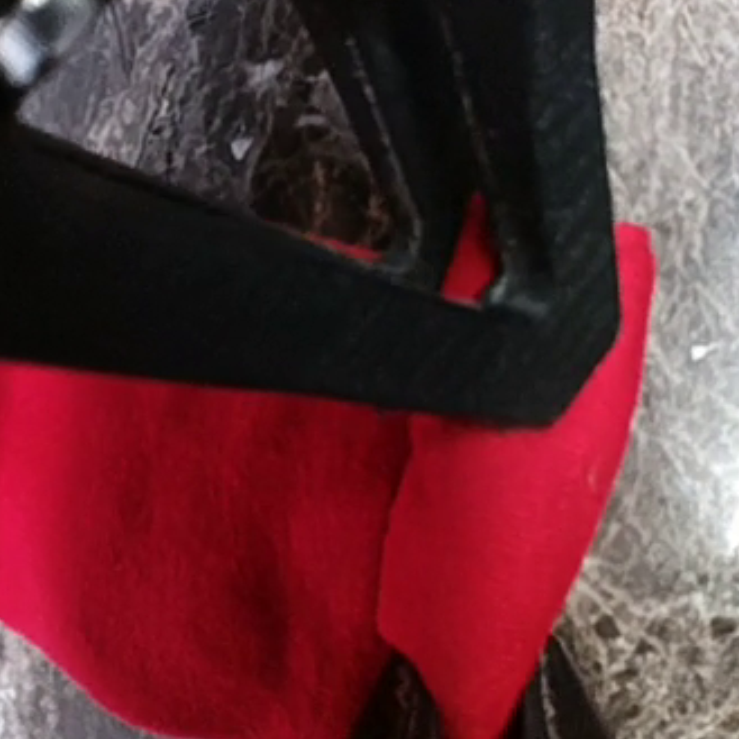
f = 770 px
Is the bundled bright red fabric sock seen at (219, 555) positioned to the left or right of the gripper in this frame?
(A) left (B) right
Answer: A
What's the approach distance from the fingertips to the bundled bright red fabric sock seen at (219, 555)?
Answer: 0.011 metres
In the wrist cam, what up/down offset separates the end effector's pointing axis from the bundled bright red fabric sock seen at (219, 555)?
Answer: 0.008 metres up
